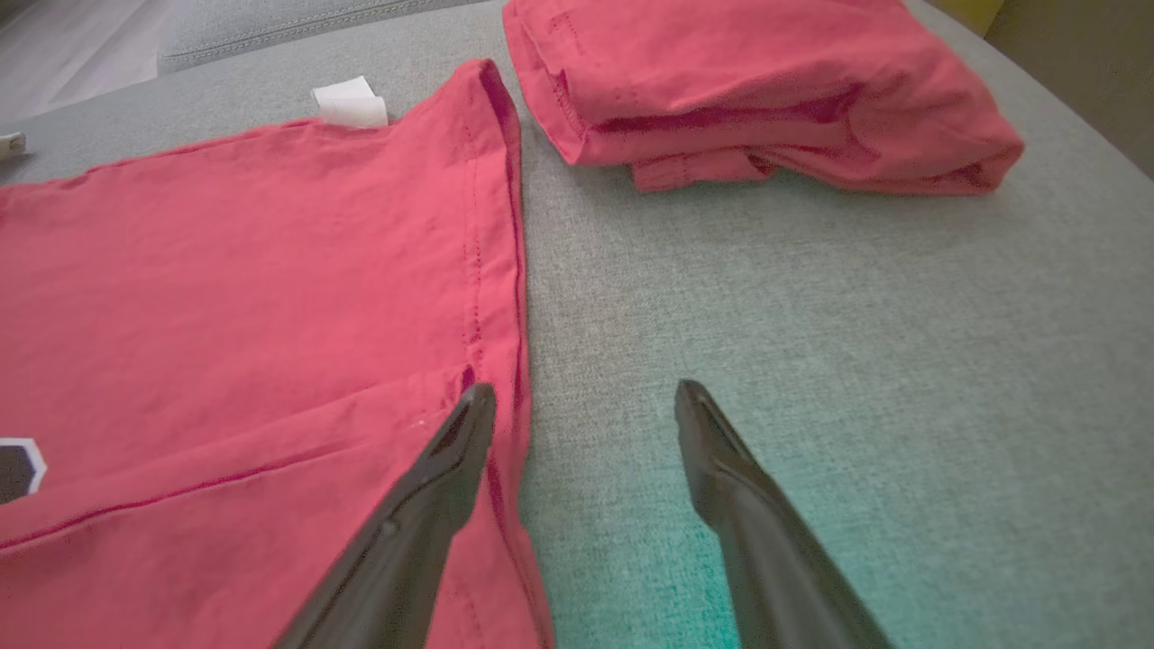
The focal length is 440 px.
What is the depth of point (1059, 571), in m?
0.100
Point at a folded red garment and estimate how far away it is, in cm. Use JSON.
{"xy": [767, 81], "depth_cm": 12.2}
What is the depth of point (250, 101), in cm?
21.7
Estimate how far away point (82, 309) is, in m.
0.151
